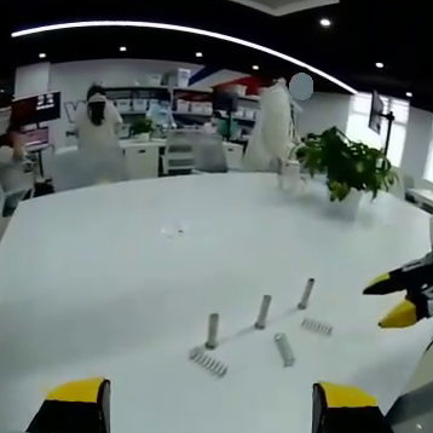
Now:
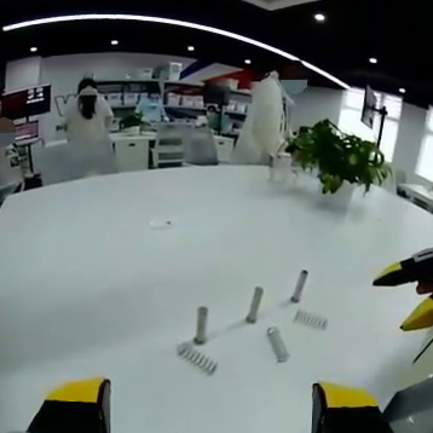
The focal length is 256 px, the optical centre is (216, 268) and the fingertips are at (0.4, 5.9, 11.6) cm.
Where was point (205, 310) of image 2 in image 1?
[216, 316]
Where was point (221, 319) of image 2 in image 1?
[231, 325]
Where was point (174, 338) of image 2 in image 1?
[186, 343]
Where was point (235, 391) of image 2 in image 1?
[243, 394]
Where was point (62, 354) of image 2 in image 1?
[74, 358]
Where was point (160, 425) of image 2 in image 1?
[170, 426]
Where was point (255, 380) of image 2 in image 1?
[262, 384]
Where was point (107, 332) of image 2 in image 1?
[119, 337]
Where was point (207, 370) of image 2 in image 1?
[217, 373]
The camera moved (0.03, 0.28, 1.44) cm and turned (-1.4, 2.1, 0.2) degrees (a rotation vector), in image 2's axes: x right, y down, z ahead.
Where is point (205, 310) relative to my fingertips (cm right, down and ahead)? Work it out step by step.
Same point in image 1: (216, 316)
Lens distortion: small
Without the rotation = (216, 316) rotated by (1.4, -2.1, -0.2) degrees = (207, 310)
Shift in x = 207 − 205 = 2 px, too small to triangulate
Depth by eye ≈ 29.7 cm
Right of the camera = (x − centre x) × depth ÷ focal length = (205 − 216) × 29.7 ÷ 256 = -1.3 cm
Down from the camera = (y − centre y) × depth ÷ focal length = (310 − 268) × 29.7 ÷ 256 = 4.9 cm
From the fingertips = (right, down, depth) − fingertips = (-1.3, 4.9, 29.7) − (0.4, 5.9, 11.6) = (-1.7, -1.0, 18.1) cm
Is that point where the fingertips would close? no
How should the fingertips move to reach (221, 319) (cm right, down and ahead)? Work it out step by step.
Same point in image 1: (231, 325)
Lens distortion: small
Without the rotation = (231, 325) rotated by (1.4, -2.1, -0.2) degrees = (222, 318)
Shift in x = 222 − 221 = 1 px, too small to triangulate
Depth by eye ≈ 36.7 cm
Right of the camera ≈ 0.8 cm
Down from the camera ≈ 7.5 cm
From the fingertips = (right, down, depth) − fingertips = (0.8, 7.5, 36.7) − (0.4, 5.9, 11.6) = (0.4, 1.6, 25.1) cm
Is that point where the fingertips would close? no
